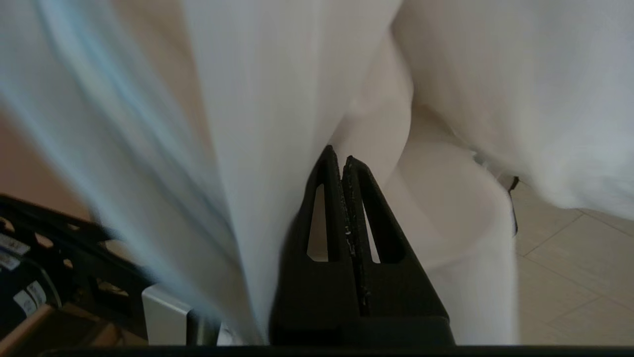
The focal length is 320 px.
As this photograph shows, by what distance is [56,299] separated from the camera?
0.386 m

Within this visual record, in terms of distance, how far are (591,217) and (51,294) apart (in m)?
1.037

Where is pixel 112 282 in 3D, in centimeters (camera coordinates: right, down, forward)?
(-23.1, 11.6, 35.8)

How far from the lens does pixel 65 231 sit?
353 millimetres

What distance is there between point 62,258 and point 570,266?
110.8cm

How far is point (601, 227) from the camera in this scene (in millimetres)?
748

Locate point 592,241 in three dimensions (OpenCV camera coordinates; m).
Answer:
(0.681, 0.153, 0.781)

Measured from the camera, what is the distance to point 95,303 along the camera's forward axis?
0.399 meters

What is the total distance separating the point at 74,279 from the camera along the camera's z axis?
387mm

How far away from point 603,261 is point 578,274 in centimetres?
8.1

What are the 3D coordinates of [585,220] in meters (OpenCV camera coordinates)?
(0.643, 0.098, 0.754)

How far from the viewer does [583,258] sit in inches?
32.41

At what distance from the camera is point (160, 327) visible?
13.92 inches

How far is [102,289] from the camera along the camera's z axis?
0.394 m

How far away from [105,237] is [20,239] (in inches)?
3.75

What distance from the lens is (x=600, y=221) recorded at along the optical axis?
0.746 m
